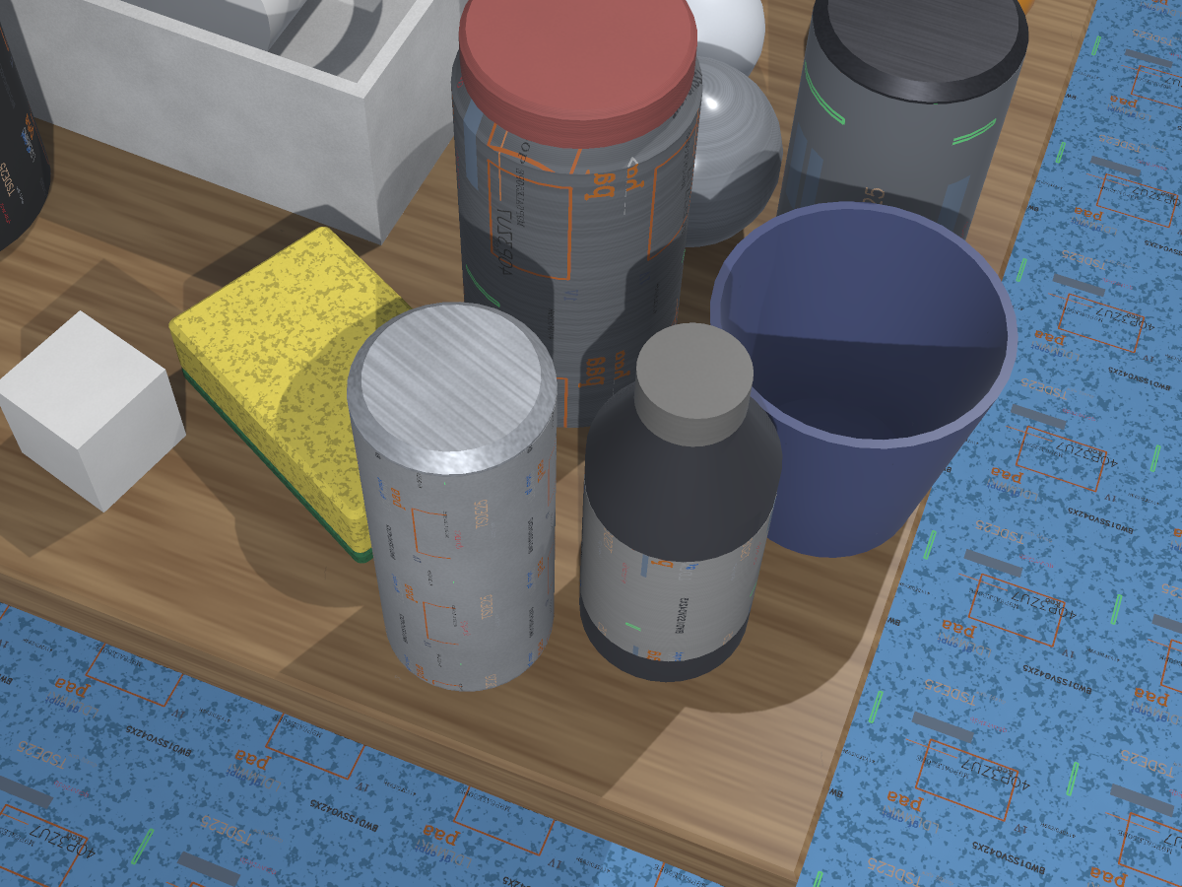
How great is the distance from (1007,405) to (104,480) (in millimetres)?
1231

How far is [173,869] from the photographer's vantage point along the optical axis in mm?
1383

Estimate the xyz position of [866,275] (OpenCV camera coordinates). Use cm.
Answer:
(8.7, -5.3, 54.5)

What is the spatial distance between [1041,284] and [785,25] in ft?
3.62

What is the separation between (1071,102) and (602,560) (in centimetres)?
152.7

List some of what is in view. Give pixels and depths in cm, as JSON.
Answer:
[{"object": "bottle", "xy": [677, 508], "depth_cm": 45.4}, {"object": "jar", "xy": [577, 176], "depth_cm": 47.1}]

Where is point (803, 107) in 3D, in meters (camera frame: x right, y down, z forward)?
(0.068, -0.107, 0.548)

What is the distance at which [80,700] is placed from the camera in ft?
4.79

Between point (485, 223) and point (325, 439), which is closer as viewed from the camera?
point (485, 223)

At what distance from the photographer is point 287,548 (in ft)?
1.82

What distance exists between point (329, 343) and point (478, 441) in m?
0.16

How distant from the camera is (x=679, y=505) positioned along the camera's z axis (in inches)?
17.84

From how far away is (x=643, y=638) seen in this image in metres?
0.51

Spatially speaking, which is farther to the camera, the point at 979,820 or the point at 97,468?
the point at 979,820

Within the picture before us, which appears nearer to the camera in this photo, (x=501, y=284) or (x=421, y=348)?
(x=421, y=348)

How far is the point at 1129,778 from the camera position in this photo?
1.45m

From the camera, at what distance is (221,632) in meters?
0.54

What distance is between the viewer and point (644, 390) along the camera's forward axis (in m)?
0.44
